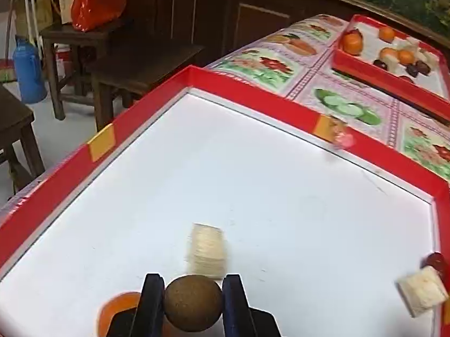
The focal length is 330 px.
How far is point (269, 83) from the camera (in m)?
0.32
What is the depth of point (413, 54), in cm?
43.0
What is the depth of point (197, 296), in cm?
10.8
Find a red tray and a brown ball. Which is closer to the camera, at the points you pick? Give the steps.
Red tray: at (436, 105), depth ≈ 32.4 cm
Brown ball: at (191, 299), depth ≈ 10.7 cm
Comparison: 10.7 < 32.4
Closer to the camera: brown ball
